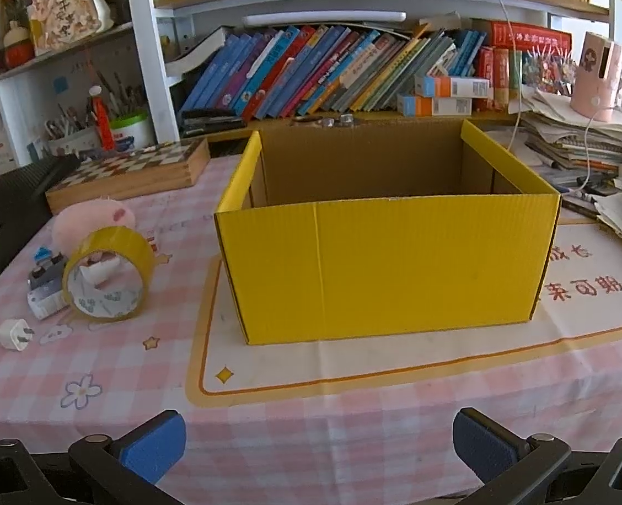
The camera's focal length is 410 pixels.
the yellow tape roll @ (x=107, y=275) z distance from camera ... 42.1 cm
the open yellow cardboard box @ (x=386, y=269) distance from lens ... 28.0 cm
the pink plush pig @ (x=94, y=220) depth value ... 44.9 cm
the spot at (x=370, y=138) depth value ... 43.9 cm
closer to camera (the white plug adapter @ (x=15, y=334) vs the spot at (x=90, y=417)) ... The spot at (x=90, y=417)
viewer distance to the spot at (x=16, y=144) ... 77.8 cm
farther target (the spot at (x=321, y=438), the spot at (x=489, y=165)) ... The spot at (x=489, y=165)
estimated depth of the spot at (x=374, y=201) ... 25.2 cm
